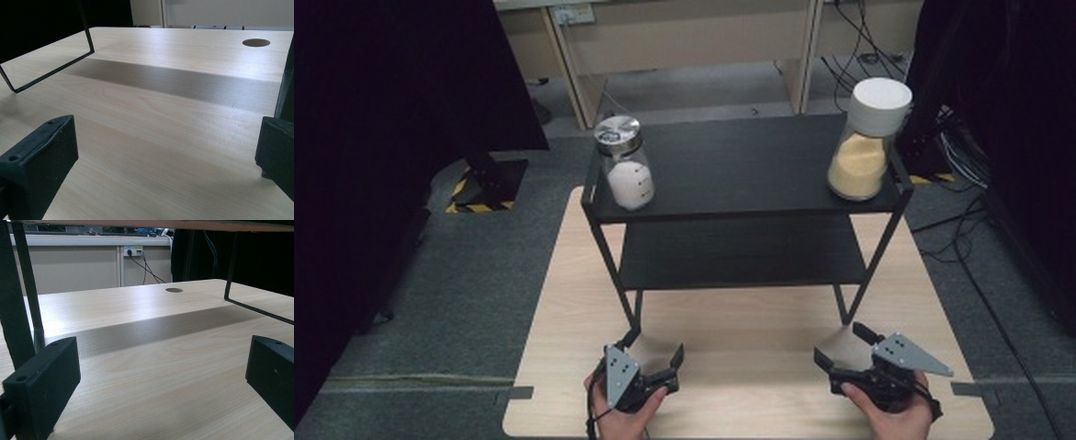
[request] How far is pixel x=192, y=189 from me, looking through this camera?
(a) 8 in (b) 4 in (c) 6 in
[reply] (a)
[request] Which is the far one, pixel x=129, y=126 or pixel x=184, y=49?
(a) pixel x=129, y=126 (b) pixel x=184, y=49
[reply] (b)
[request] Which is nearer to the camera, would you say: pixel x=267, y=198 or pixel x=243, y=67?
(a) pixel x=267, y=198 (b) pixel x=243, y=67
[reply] (a)
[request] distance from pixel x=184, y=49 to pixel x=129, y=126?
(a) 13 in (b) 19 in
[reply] (a)
